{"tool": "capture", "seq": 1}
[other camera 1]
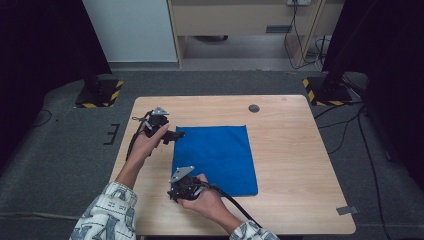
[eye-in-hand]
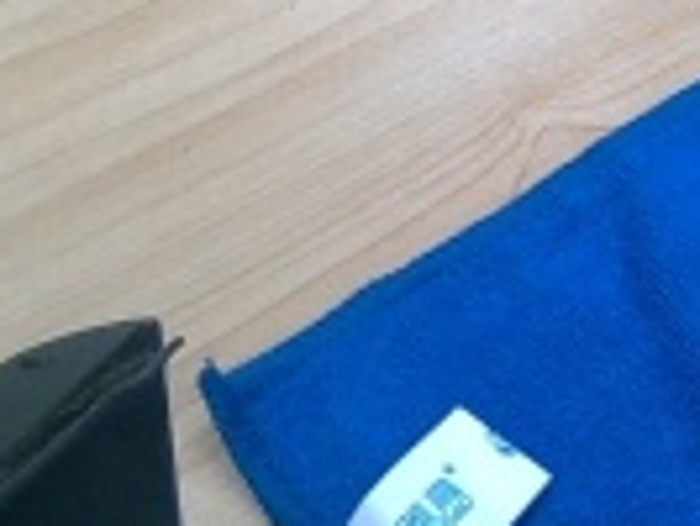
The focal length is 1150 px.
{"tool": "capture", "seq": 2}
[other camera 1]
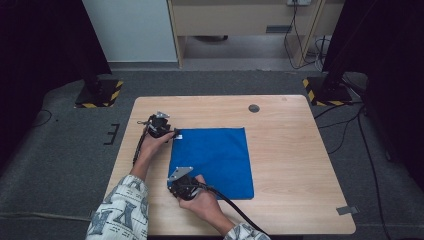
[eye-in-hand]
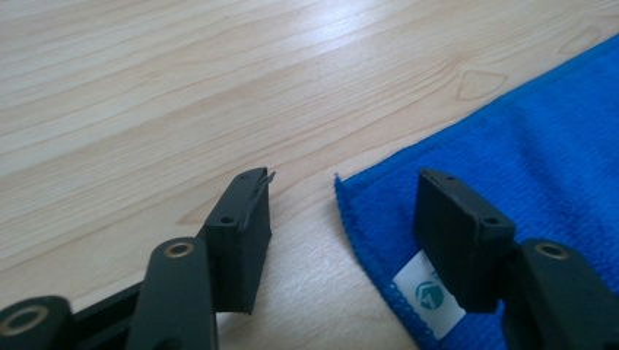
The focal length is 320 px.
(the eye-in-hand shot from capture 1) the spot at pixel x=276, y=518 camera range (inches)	7.5
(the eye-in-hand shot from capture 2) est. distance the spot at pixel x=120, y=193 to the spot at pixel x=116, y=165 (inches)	0.5
